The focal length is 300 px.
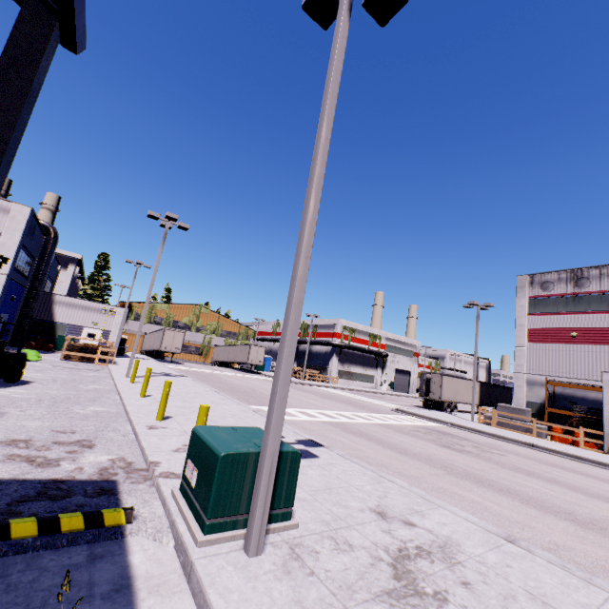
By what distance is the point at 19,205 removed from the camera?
21141 mm

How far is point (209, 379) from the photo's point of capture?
27.0 m

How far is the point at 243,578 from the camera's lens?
3.33 metres

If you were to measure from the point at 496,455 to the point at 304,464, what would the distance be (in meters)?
11.3

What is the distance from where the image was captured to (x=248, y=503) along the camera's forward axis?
4.16 meters

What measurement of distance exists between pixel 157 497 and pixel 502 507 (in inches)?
311

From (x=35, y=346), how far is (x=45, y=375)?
15962 millimetres

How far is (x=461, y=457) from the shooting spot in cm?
1231

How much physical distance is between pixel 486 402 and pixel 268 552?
1584 inches

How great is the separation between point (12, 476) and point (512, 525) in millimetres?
9507

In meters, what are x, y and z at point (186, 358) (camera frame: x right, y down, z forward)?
(-20.94, 9.58, 54.25)

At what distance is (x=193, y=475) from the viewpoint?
14.9 feet

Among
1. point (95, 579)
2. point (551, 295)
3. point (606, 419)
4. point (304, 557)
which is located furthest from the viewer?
point (551, 295)

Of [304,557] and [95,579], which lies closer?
[95,579]

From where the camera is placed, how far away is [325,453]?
869 cm

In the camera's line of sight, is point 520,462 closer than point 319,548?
No

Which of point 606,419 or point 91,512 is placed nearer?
point 91,512

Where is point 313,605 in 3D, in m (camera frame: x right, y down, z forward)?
(0.09, 3.07, 3.11)

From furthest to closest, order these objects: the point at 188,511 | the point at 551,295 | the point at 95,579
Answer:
the point at 551,295 → the point at 188,511 → the point at 95,579

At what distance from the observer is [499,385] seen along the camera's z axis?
125ft

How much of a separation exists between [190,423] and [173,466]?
3.66m

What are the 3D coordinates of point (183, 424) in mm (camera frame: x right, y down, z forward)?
(-3679, 3650, 9234)

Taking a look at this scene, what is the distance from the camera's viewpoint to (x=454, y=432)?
1898 centimetres
